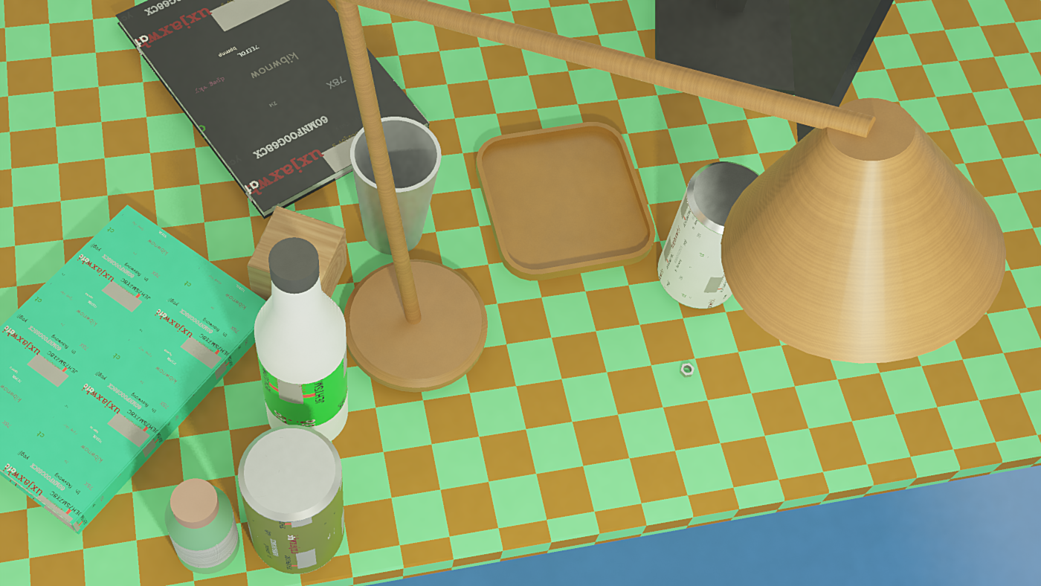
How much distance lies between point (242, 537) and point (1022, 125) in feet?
2.532

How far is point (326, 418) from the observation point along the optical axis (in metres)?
0.959

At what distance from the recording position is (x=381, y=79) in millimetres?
1150

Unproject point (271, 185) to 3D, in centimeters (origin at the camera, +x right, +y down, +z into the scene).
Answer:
(-20.2, -8.7, 108.9)

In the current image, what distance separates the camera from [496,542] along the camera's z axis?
0.977 meters

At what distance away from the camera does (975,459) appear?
1.048 metres

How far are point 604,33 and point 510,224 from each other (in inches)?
8.88

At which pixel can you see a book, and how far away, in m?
[113,363], 0.990 m

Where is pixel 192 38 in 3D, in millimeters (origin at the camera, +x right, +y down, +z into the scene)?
(-281, -218, 1151)

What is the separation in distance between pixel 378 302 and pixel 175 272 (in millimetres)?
156

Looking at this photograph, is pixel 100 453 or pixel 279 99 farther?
pixel 279 99

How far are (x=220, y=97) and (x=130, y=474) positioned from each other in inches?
13.17

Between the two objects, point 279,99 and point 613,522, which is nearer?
point 613,522

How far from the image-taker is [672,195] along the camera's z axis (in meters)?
1.138

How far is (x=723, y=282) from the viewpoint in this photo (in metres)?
1.047

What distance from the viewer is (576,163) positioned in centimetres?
113.9

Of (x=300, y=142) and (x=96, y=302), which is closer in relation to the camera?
(x=96, y=302)

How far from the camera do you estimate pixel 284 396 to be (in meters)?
0.919
